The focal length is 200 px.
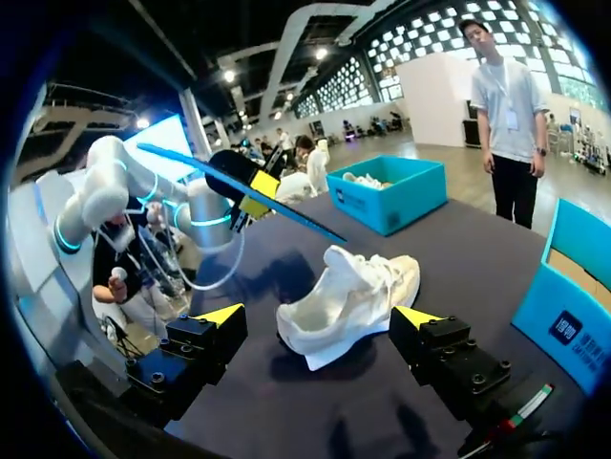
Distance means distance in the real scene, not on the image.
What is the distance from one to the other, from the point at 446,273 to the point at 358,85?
7937 mm

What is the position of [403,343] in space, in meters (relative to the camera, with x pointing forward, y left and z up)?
(0.090, -0.045, -0.058)

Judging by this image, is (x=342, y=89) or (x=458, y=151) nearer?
(x=458, y=151)

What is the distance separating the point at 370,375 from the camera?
24.8cm

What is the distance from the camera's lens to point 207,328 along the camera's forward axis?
2.48 inches

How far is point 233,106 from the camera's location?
229.98 inches

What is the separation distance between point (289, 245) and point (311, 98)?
25.400 feet

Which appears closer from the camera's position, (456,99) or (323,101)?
(456,99)

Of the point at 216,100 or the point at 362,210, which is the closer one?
the point at 362,210

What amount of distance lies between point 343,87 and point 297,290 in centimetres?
817.5

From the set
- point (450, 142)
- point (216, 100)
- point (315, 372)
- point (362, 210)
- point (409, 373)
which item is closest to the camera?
point (409, 373)

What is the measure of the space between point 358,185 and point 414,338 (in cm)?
53.2

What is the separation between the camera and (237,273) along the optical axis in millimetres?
625

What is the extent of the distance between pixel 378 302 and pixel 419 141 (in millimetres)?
6211

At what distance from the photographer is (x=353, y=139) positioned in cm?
659.0

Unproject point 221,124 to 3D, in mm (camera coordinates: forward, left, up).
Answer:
(5915, 3575, 4026)

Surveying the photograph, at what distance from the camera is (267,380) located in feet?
0.921

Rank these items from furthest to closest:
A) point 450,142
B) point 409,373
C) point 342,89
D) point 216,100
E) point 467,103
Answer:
point 342,89 → point 216,100 → point 450,142 → point 467,103 → point 409,373

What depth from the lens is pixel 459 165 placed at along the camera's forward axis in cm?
297.7

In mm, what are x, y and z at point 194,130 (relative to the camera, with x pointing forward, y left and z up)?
(4821, 3932, 3297)

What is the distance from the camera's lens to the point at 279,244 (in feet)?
2.331

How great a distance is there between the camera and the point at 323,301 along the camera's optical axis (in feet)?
1.002

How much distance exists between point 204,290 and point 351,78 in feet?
26.714
